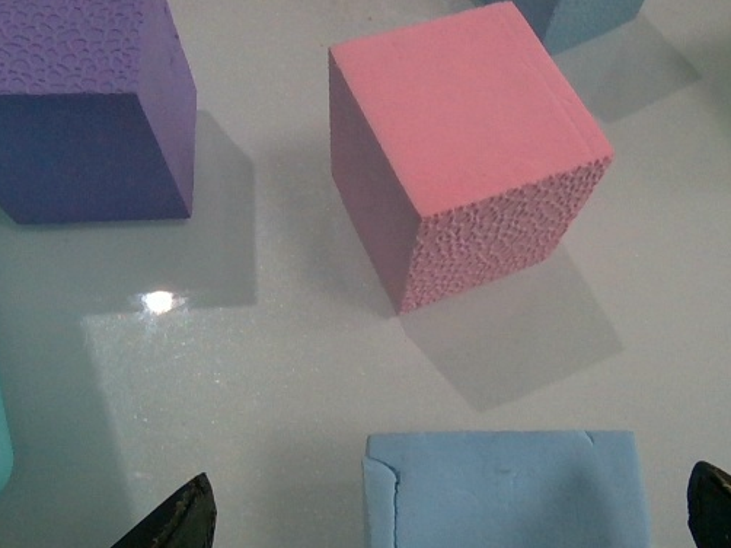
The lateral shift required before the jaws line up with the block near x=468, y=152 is 13 millimeters right.
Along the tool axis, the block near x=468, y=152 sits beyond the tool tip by 78 millimeters.
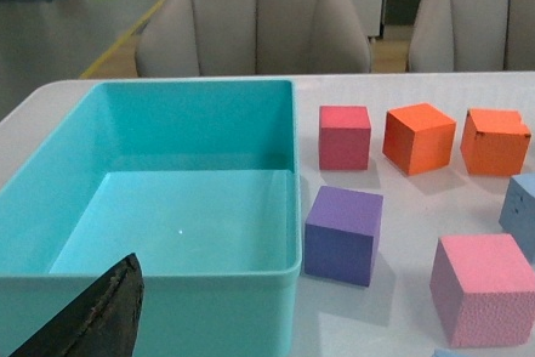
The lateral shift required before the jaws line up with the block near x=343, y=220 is 43 millimeters right.
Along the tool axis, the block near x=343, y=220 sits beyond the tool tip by 244 millimeters.
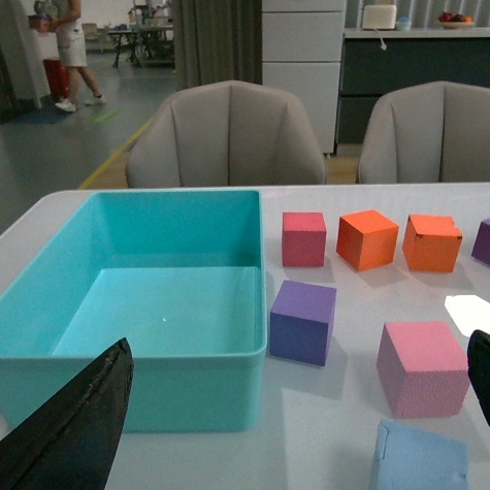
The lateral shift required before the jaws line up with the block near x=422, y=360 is 136 millimeters right.
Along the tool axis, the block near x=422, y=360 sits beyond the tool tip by 175 millimeters.
